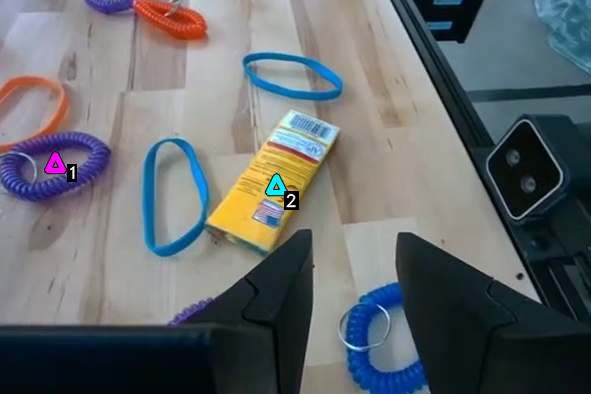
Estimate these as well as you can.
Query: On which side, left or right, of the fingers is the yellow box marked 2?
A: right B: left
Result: B: left
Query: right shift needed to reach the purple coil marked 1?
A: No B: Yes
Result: A: No
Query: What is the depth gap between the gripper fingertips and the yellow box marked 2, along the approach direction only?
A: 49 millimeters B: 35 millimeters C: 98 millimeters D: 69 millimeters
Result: C: 98 millimeters
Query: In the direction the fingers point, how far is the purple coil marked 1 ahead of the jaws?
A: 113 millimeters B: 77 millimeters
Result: A: 113 millimeters
